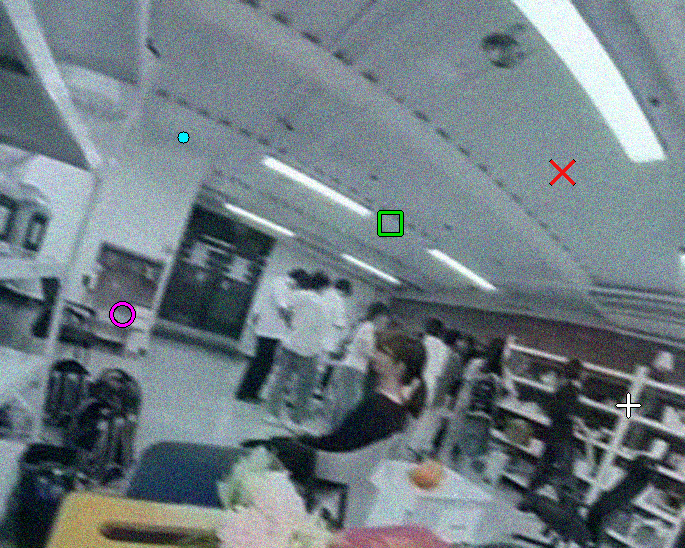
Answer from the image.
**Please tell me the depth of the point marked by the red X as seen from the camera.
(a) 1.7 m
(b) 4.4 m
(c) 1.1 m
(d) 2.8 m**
d

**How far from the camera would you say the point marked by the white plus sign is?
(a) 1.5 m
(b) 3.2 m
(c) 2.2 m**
b

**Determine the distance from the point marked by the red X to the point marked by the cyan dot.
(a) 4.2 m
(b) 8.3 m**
a

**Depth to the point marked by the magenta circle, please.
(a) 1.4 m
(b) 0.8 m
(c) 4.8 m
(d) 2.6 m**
c

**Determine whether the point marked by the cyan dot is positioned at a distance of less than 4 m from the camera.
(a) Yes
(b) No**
b

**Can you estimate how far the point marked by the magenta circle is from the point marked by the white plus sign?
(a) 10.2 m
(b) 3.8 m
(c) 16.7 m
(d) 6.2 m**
d

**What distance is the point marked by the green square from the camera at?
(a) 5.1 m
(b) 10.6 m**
a

